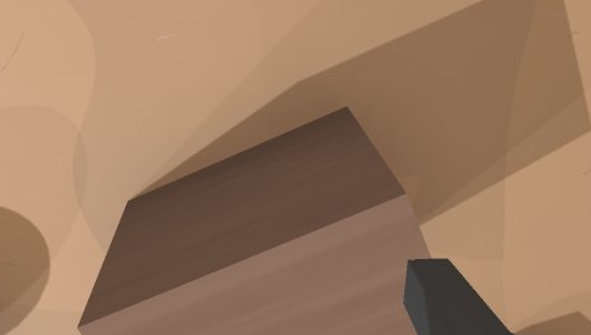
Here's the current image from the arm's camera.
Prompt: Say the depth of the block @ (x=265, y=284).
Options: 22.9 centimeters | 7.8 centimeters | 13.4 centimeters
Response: 13.4 centimeters

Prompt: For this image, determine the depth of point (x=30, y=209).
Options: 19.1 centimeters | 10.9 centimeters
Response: 19.1 centimeters

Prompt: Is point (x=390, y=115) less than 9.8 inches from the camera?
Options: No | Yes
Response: Yes

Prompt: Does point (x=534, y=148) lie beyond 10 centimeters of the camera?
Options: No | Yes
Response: Yes

